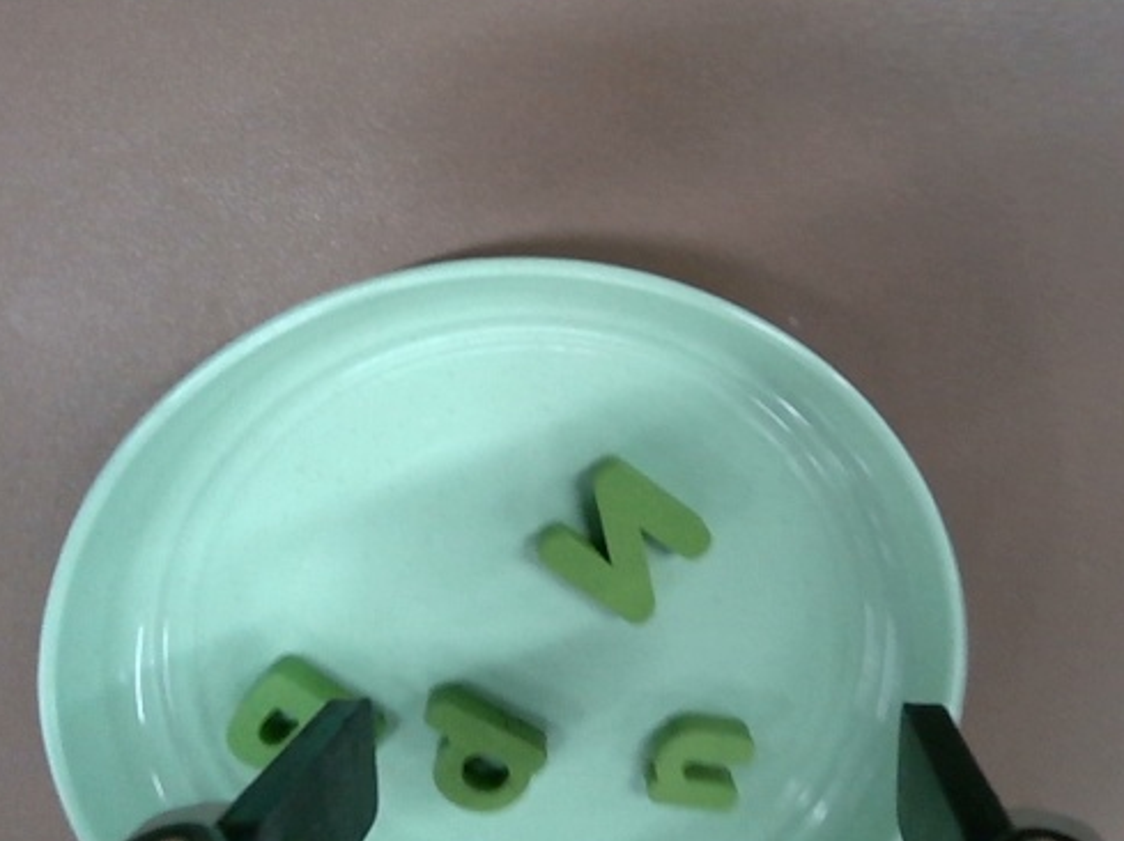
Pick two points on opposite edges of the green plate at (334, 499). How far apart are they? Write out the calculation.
True size ~ 19.1 cm
Edge pixels: (49, 608), (961, 608)
Size in pixels = 961 - 49 = 912 px
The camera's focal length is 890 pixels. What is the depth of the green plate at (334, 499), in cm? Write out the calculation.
Distance from the camera = focal length * true size / size in pixels = 890 * 19.1 / 912 = 18.6 cm
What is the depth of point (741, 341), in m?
0.18
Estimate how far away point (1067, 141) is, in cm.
21.0
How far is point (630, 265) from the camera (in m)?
0.20
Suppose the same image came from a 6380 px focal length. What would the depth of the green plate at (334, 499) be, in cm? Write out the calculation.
Distance from the camera = focal length * true size / size in pixels = 6380 * 19.1 / 912 = 133.6 cm
